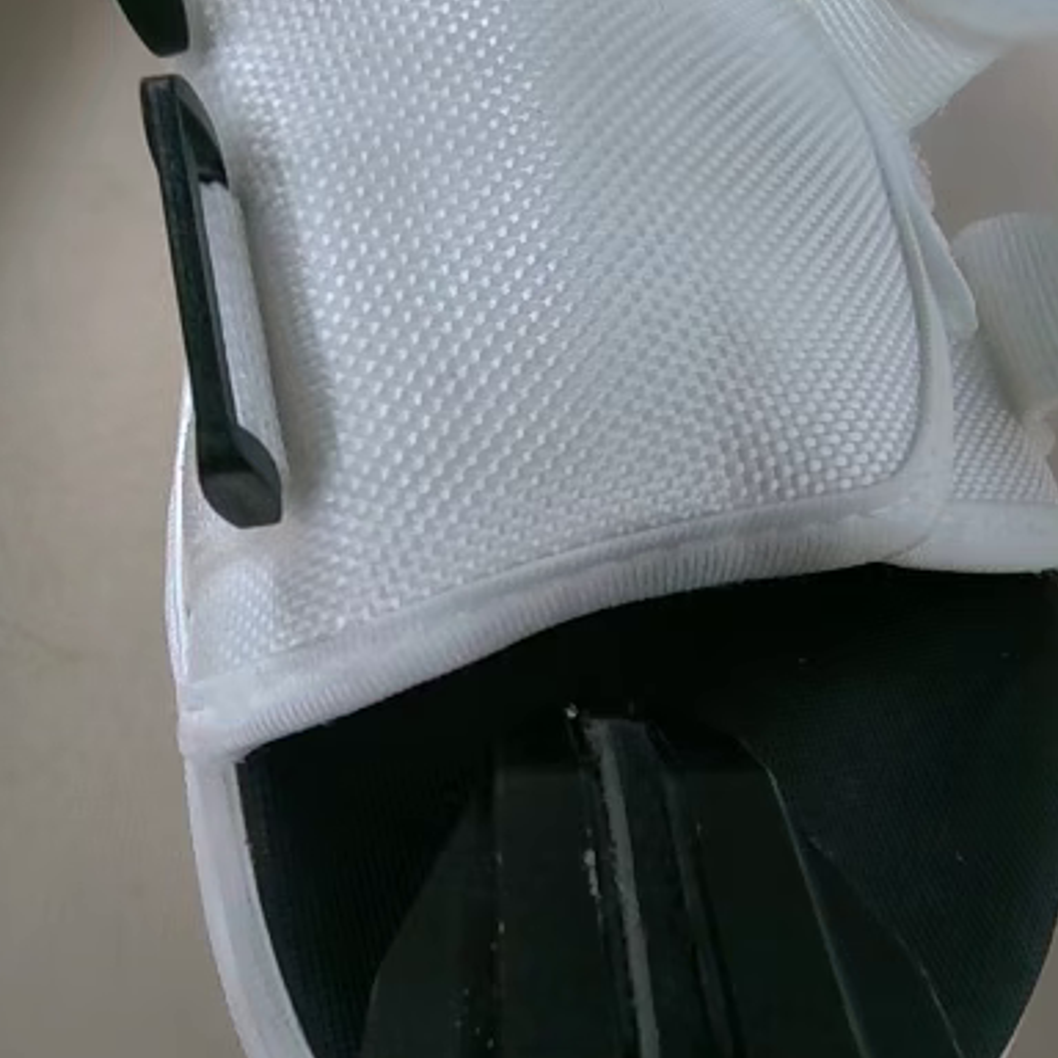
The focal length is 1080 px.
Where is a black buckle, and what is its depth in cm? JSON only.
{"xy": [241, 478], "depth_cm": 7.5}
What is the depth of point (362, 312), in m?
0.087
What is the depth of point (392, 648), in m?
0.082
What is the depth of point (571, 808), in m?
0.069
